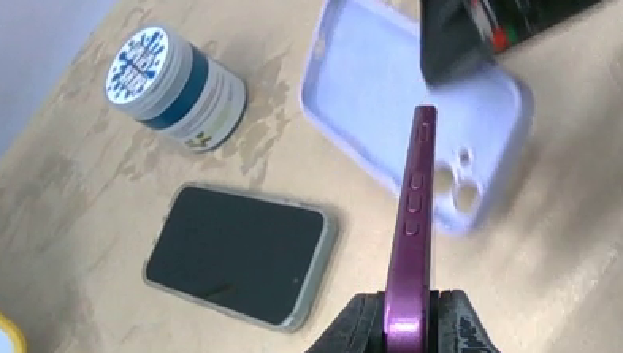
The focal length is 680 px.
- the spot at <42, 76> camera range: 72.7 centimeters
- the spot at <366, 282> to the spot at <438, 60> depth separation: 8.9 centimeters
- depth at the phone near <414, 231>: 13.7 centimeters
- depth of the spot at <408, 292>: 11.5 centimeters
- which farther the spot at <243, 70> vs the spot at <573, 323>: the spot at <243, 70>
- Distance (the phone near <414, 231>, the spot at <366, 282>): 24.2 centimeters
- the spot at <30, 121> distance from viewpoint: 70.7 centimeters
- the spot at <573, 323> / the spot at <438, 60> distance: 13.2 centimeters
